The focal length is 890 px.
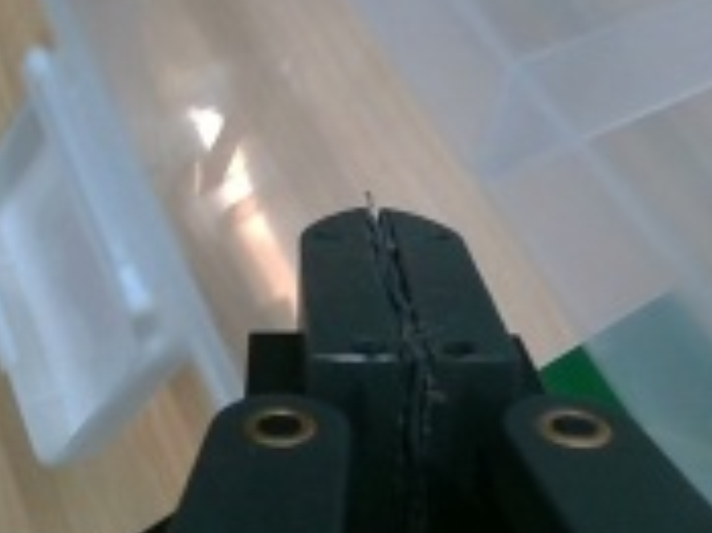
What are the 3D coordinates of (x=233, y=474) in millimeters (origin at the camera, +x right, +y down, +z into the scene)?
(-10, 16, 69)

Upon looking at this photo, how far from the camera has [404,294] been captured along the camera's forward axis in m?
0.10

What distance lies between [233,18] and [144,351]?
0.18 meters

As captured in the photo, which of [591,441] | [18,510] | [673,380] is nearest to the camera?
[591,441]

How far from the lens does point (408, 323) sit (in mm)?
91

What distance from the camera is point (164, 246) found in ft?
0.50

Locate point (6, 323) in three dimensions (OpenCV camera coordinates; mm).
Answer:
(-75, 12, 185)

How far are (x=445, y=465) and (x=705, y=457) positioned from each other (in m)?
0.18

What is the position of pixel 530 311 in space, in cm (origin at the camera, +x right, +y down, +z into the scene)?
(5.0, 1.3, 25.9)

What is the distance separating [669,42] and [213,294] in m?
0.18

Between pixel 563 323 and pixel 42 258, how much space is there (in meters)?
0.15

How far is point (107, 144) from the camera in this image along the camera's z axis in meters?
0.16

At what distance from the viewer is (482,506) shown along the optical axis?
86mm

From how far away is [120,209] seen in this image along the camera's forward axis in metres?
0.15

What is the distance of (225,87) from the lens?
288 millimetres

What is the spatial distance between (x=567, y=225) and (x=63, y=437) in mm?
166

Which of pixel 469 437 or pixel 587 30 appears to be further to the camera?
pixel 587 30

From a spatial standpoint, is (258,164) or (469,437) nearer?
(469,437)

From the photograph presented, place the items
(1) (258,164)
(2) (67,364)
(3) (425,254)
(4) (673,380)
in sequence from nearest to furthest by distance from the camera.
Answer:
(3) (425,254) → (2) (67,364) → (4) (673,380) → (1) (258,164)

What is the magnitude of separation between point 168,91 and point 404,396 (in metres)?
0.22

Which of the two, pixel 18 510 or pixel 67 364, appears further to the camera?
pixel 18 510

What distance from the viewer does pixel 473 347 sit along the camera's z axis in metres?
0.09

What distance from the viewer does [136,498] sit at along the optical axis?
0.736ft
